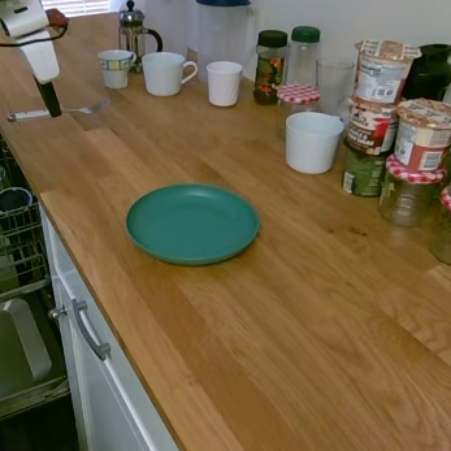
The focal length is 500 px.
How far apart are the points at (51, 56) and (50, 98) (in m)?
0.130
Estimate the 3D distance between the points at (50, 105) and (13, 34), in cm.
17.7
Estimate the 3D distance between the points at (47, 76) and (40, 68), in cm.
1.6
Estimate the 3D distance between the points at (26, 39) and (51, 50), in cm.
3.9
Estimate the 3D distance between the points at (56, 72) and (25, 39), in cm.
6.6
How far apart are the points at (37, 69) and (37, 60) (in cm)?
1.4
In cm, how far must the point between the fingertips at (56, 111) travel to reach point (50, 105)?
2.5
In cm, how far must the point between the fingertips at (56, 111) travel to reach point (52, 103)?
2.7
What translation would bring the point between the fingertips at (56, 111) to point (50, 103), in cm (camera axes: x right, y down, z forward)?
-0.5, -0.9, -2.7
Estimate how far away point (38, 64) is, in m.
0.783
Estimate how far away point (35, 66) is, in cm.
78.4
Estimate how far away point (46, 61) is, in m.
0.786
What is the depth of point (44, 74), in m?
0.794
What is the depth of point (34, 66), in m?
0.783
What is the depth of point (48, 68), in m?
0.792
